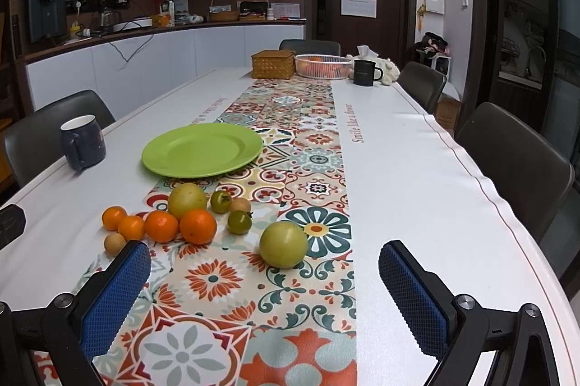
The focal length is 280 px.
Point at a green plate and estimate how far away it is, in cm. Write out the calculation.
Location: (199, 151)
Endpoints: (142, 156), (262, 145)
Size in pixels = sqrt((262 - 142)^2 + (156 - 145)^2) = 121 px
True size: about 21.7 cm
Distance = focal length * true size / size in pixels = 280 * 21.7 / 121 = 50.2 cm
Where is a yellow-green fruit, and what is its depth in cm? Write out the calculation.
Location: (284, 244)
Endpoints: (259, 244), (307, 244)
Size in pixels = 307 - 259 = 48 px
True size: about 4.7 cm
Distance = focal length * true size / size in pixels = 280 * 4.7 / 48 = 27.4 cm
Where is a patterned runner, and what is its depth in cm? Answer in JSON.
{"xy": [229, 344], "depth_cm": 19.5}
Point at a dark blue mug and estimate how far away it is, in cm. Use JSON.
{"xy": [84, 147], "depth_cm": 44.5}
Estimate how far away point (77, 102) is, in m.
0.63
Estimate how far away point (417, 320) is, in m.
0.07
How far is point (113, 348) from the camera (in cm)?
17.7
